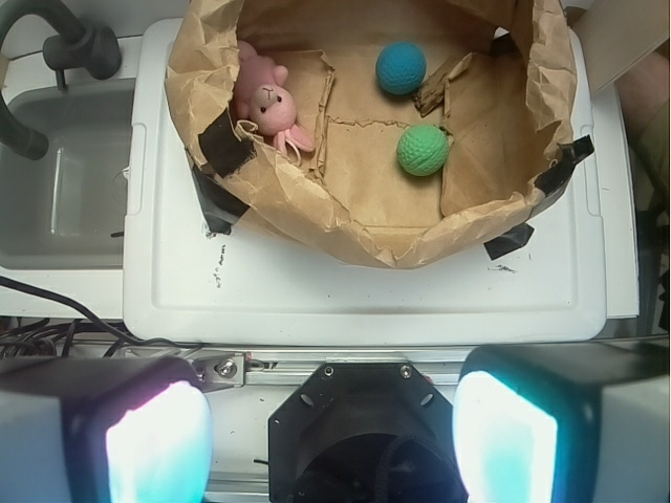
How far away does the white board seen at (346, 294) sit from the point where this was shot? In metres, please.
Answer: Depth: 0.287m.
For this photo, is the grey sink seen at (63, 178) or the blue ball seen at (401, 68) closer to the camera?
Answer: The blue ball is closer to the camera.
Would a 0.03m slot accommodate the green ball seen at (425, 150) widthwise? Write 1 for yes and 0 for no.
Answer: 0
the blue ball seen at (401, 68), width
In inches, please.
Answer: Just about 1.6in.
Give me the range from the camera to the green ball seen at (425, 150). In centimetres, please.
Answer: Looks like 26.2cm.
